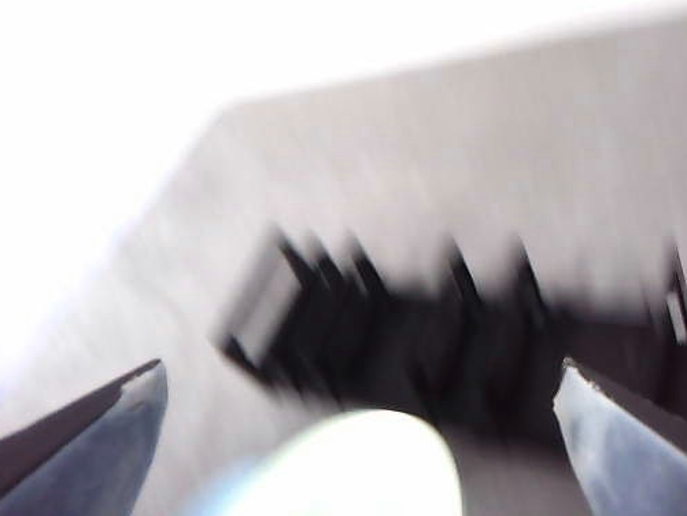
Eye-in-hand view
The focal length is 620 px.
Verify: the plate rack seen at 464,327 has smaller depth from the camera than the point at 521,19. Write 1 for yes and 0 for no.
1
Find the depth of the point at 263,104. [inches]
37.2 inches
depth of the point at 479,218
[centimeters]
56.6 centimeters
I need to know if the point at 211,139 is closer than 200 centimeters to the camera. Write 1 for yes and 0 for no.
1
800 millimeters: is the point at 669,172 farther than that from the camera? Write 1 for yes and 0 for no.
0
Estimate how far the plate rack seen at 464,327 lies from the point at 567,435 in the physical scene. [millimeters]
347 millimeters
